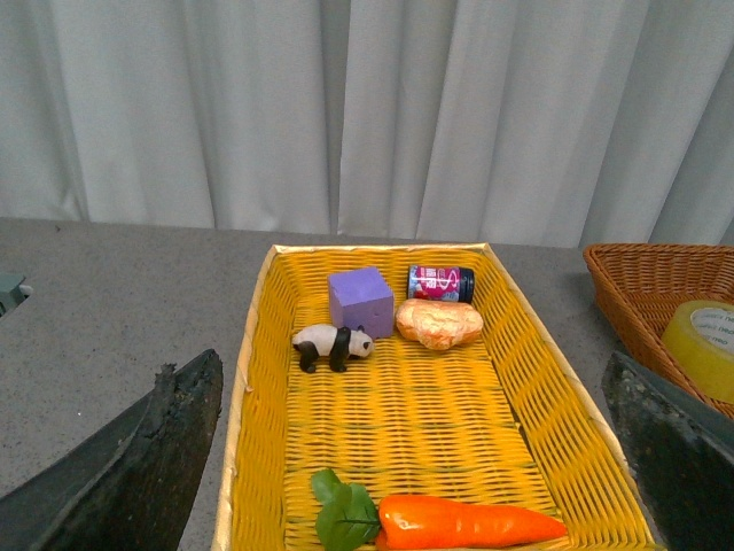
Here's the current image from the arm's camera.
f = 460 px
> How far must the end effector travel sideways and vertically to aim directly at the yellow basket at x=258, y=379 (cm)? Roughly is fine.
left: 10 cm and down: 20 cm
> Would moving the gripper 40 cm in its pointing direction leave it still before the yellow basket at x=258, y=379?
no
